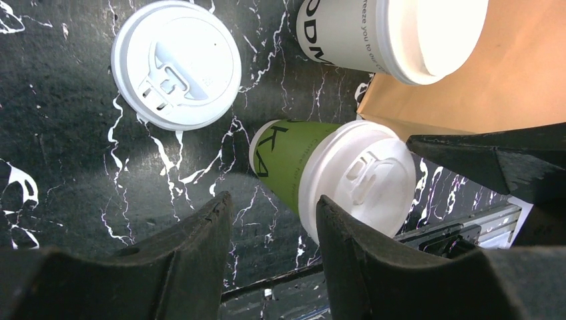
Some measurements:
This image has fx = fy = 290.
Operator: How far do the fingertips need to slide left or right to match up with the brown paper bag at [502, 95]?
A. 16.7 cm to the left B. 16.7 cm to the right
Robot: B. 16.7 cm to the right
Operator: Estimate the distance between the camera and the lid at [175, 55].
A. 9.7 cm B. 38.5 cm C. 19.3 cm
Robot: C. 19.3 cm
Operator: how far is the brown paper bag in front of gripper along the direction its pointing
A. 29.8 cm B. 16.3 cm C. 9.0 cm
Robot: C. 9.0 cm
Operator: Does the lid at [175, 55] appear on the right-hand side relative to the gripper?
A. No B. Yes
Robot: A. No
